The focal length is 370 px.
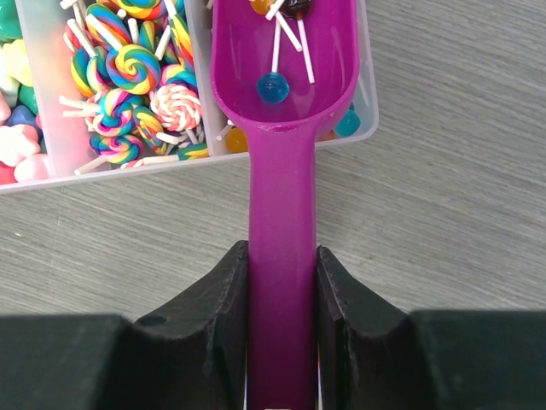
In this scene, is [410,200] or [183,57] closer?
[183,57]

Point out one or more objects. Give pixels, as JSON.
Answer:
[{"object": "candy tray", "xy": [369, 77]}]

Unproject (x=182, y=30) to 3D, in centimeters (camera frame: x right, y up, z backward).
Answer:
(-4.2, 8.1, -17.4)

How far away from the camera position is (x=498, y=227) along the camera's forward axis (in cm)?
21.0

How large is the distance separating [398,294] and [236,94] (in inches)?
5.84

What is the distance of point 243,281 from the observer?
109 mm

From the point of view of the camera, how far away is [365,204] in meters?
0.215

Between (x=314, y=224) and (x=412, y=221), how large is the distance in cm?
11.3

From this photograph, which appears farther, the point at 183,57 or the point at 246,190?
the point at 246,190

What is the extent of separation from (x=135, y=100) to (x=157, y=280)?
106 millimetres

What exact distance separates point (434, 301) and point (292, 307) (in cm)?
14.1

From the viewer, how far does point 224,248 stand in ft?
0.733

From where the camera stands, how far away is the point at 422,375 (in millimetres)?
36

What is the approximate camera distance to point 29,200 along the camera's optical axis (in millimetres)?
228

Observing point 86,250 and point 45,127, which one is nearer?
point 45,127

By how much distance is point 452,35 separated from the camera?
0.203 meters

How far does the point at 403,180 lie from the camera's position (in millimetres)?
212

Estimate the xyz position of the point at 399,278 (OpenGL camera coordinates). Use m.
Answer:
(0.076, -0.044, -0.217)
